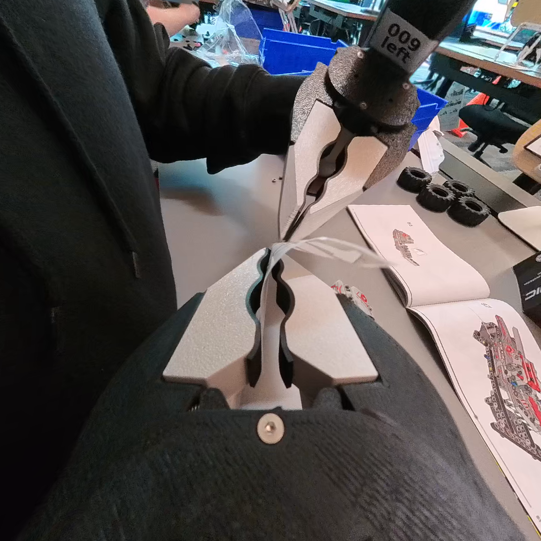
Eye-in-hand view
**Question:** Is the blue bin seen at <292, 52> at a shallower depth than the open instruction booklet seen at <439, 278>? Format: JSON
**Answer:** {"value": false}

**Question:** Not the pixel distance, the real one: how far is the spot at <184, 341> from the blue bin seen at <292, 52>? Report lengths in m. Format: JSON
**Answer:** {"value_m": 0.925}

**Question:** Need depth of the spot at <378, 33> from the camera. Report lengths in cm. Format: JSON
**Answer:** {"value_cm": 15.7}

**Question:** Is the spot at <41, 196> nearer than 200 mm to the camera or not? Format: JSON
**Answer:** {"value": true}

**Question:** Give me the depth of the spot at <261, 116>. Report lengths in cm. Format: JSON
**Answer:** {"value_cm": 25.0}

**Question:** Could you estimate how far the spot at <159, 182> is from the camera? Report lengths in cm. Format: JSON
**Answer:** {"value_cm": 36.5}

